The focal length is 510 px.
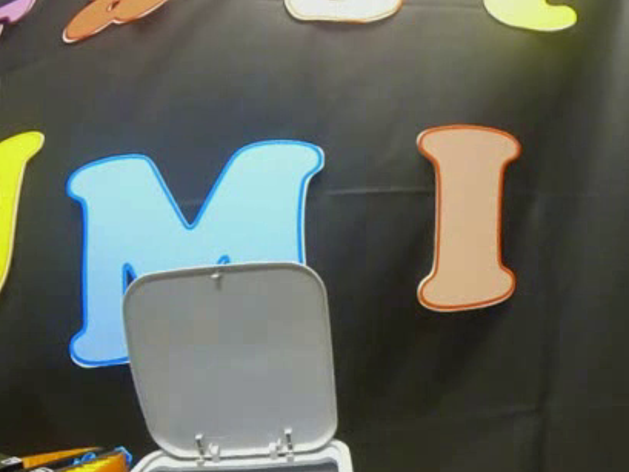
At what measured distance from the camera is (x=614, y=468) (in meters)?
0.561

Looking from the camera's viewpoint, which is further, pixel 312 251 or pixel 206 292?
pixel 312 251

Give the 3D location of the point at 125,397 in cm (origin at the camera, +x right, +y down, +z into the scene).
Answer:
(-27.2, 21.1, 60.4)

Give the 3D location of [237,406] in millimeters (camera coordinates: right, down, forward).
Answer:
(-79, 168, 429)

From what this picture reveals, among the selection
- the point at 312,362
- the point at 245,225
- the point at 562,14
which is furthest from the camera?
the point at 562,14

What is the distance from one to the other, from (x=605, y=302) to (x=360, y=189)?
1.307 ft

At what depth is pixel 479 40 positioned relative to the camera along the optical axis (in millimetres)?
703

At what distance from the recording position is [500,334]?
2.136ft

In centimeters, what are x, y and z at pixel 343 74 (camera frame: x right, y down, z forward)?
(1.9, -26.5, 68.5)

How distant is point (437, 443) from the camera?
2.073ft

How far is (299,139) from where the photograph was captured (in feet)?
2.165

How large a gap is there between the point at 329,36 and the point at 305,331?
51.8 centimetres

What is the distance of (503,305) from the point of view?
654 mm

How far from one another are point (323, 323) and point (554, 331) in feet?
1.378

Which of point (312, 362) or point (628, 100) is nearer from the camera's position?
point (312, 362)

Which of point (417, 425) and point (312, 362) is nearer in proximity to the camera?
point (312, 362)

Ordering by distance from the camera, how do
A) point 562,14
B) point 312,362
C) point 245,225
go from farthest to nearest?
point 562,14 → point 245,225 → point 312,362

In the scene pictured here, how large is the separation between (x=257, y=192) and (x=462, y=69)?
35.6 cm

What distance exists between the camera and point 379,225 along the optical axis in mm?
646

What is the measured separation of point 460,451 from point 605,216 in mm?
461

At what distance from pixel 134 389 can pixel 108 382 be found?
0.138 ft

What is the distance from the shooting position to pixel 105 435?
59.9 centimetres

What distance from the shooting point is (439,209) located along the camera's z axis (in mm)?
654
